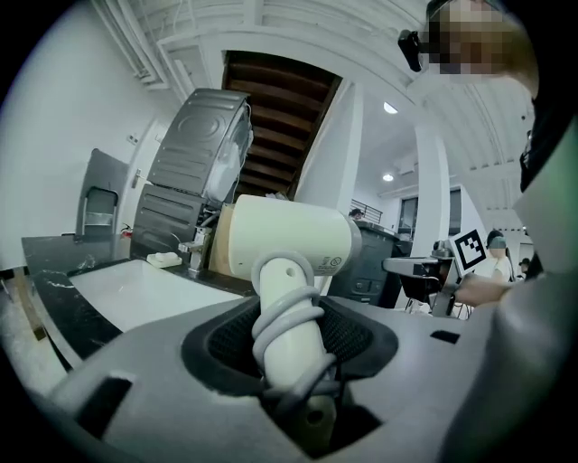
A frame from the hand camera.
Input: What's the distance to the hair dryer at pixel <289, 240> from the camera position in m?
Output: Around 0.113 m
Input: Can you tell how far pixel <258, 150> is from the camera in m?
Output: Around 1.841 m
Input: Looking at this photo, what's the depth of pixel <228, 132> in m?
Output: Around 0.764 m
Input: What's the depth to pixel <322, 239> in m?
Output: Around 0.118 m
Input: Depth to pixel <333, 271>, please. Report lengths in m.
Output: Around 0.128 m
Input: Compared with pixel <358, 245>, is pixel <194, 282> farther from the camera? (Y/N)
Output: Y
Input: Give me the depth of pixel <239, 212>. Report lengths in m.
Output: Around 0.109 m
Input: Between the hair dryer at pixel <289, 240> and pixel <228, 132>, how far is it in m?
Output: Around 1.025 m
